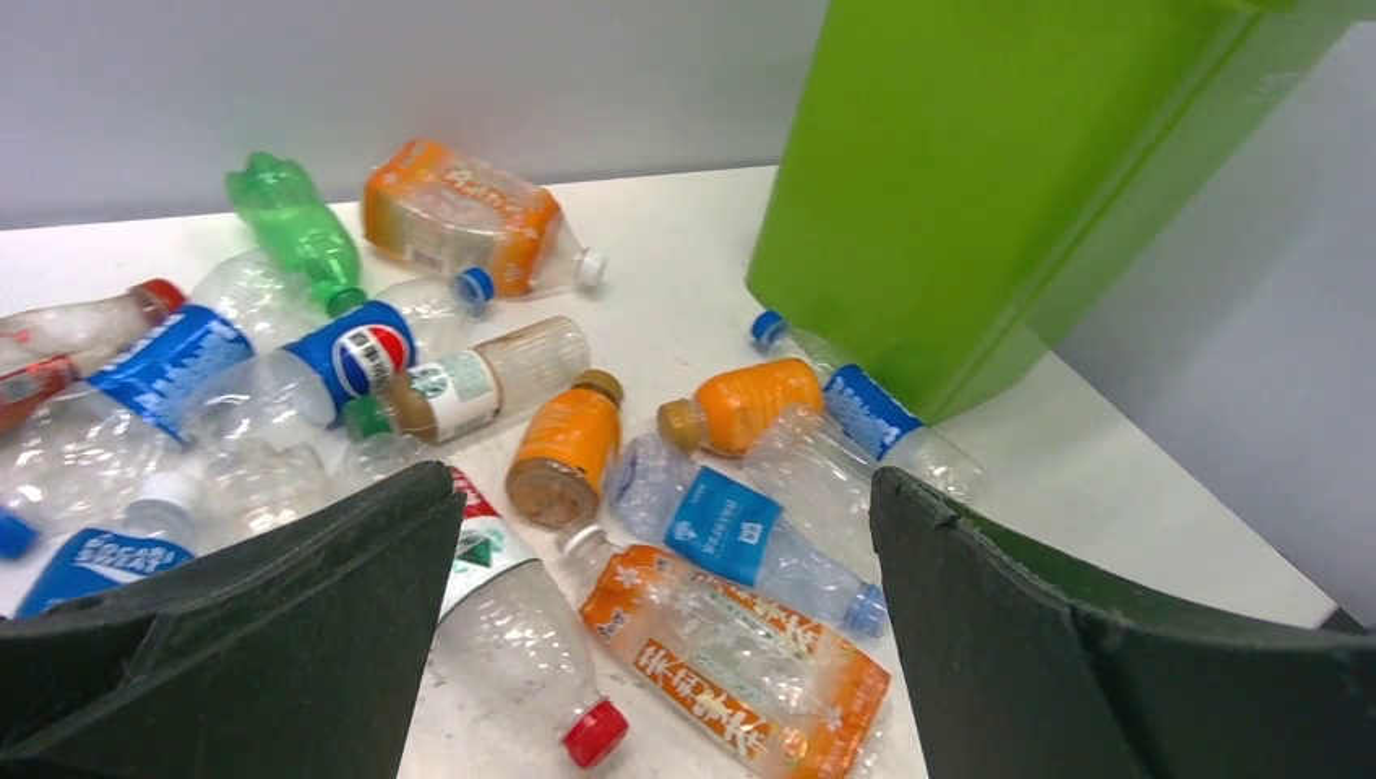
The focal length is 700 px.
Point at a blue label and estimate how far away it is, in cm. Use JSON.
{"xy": [729, 515], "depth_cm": 46.3}
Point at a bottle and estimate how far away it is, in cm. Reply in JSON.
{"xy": [570, 442], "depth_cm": 43.5}
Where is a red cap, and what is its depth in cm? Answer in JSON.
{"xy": [594, 737], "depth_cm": 34.3}
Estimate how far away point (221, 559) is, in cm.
9.0
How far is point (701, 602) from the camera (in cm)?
39.4
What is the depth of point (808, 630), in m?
0.404
